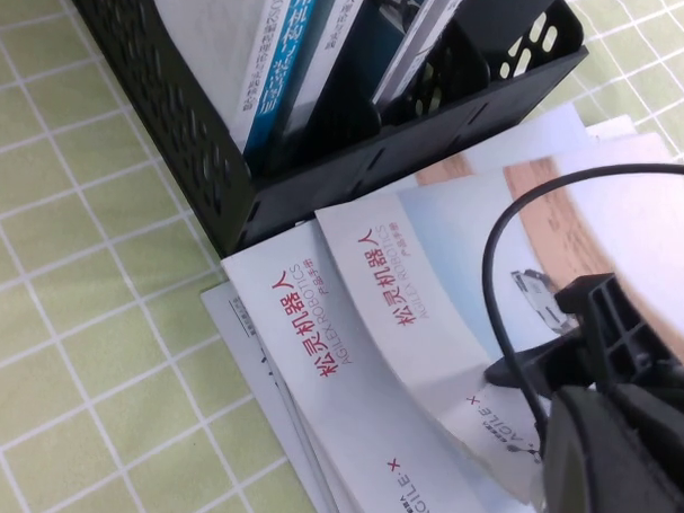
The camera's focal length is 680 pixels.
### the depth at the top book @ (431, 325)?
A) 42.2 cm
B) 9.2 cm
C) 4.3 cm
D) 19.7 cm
A) 42.2 cm

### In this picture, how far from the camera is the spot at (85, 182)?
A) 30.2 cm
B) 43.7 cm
B) 43.7 cm

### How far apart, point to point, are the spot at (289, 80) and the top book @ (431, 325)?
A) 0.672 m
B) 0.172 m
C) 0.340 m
B) 0.172 m

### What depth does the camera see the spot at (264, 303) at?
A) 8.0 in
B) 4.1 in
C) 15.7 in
C) 15.7 in

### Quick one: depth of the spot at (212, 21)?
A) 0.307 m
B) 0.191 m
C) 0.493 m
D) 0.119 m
A) 0.307 m

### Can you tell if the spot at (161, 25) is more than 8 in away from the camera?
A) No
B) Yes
B) Yes

